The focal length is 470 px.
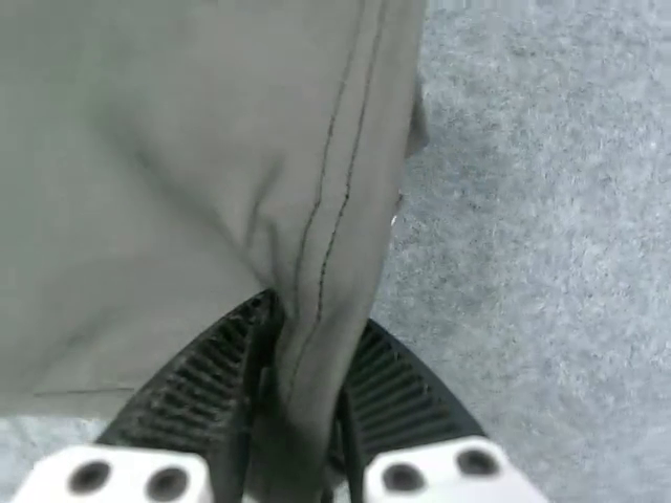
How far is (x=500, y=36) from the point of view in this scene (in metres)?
0.247

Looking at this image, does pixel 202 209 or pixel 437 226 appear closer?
pixel 202 209

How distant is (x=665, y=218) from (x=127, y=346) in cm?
28.9

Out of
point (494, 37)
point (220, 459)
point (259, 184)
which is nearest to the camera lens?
point (220, 459)

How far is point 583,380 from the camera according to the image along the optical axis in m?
0.271

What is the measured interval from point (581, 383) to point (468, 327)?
0.075 m

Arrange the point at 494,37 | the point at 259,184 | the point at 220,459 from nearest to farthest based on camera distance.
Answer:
the point at 220,459
the point at 259,184
the point at 494,37

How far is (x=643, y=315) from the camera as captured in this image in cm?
27.0

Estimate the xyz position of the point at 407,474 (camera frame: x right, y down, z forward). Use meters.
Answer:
(0.013, 0.038, 0.079)

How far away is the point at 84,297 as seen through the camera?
217 millimetres

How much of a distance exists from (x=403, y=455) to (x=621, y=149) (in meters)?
0.246

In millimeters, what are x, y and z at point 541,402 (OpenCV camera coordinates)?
(120, 89, 270)

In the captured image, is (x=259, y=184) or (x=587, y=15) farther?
(x=587, y=15)

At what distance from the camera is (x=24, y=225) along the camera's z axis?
0.213 meters

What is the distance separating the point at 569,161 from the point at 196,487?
25.0 centimetres

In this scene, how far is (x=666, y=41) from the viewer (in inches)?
10.12

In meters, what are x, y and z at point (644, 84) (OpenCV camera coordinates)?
(0.170, -0.087, 0.257)

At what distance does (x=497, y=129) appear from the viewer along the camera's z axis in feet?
0.821

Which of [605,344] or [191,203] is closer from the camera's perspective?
[191,203]

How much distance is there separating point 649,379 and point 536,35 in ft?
0.669

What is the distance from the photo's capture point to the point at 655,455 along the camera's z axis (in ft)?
0.924

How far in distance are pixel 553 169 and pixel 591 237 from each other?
0.144 ft

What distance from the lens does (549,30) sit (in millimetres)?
249
